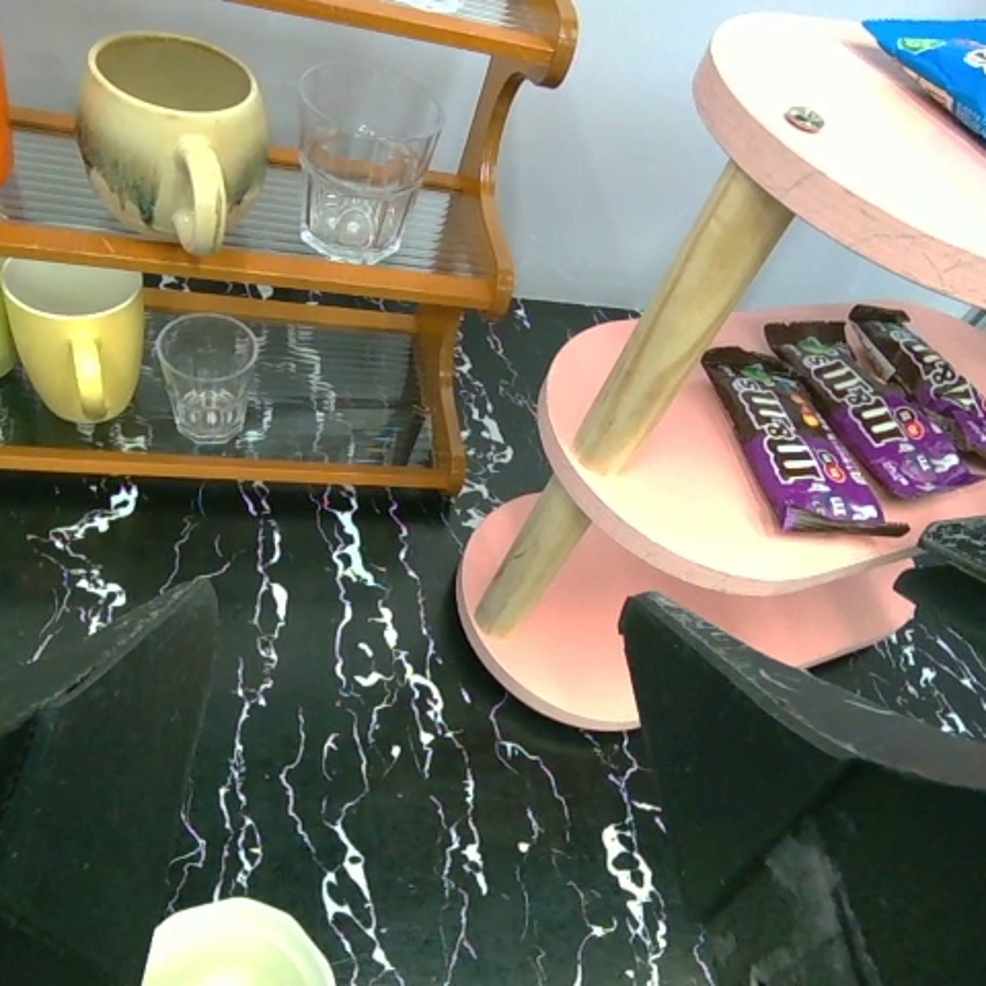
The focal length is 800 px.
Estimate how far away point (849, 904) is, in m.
0.076
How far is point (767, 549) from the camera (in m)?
0.370
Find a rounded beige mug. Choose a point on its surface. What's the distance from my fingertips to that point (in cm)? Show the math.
Where the fingertips would meet: pixel (426, 604), depth: about 14.9 cm
Rounded beige mug: pixel (142, 77), depth: about 43.0 cm
Forward = object depth - fingertip depth = 43.0 - 14.9 = 28.1 cm
Right of the fingertips: about -15.7 cm
Down from the fingertips: about -24.9 cm
Distance = sqrt(forward^2 + right^2 + down^2) = sqrt(28.1^2 + (-15.7)^2 + (-24.9)^2) = 40.7 cm
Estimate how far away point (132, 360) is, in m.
0.521
